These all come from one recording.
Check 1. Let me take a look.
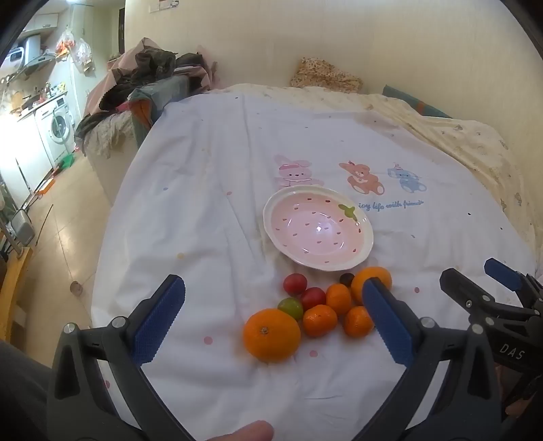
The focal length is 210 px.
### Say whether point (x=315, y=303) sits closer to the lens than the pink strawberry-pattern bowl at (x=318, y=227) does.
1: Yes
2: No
1: Yes

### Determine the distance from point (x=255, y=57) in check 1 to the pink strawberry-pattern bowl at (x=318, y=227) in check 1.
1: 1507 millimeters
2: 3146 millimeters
1: 1507 millimeters

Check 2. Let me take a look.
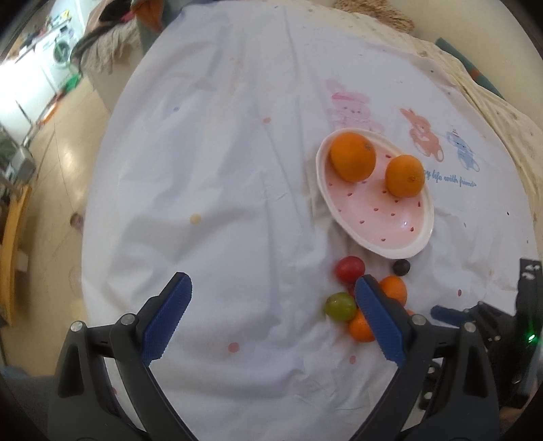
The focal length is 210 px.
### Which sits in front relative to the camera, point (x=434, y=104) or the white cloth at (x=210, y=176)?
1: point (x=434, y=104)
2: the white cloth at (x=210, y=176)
2: the white cloth at (x=210, y=176)

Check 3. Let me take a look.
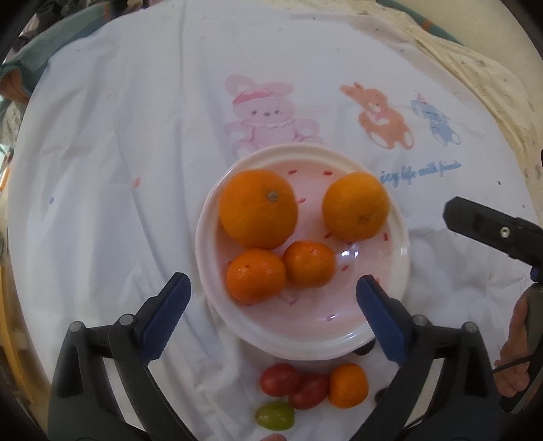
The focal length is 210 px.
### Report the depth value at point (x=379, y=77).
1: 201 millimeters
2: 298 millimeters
2: 298 millimeters

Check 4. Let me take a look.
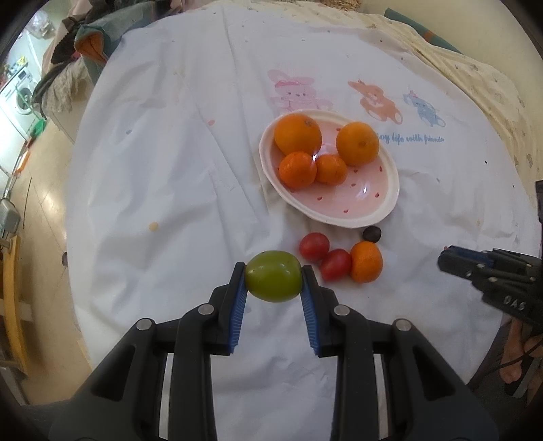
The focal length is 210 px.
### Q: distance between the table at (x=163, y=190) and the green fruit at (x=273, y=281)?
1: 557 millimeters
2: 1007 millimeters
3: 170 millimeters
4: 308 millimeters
3: 170 millimeters

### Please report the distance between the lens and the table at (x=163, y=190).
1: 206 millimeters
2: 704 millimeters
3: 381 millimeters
1: 206 millimeters

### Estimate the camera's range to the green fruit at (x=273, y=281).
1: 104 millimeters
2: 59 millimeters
1: 104 millimeters

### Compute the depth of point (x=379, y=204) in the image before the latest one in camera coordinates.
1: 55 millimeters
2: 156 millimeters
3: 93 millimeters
2: 156 millimeters

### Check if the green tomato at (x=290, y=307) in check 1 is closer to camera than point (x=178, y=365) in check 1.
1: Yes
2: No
2: No

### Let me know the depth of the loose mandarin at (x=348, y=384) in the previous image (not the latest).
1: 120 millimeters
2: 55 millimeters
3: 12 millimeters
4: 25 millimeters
1: 120 millimeters

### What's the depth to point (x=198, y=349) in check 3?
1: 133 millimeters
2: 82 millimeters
1: 133 millimeters

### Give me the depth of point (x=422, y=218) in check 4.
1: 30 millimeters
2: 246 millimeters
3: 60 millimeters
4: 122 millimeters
2: 246 millimeters

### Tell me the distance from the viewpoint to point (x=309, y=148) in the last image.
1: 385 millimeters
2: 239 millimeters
2: 239 millimeters

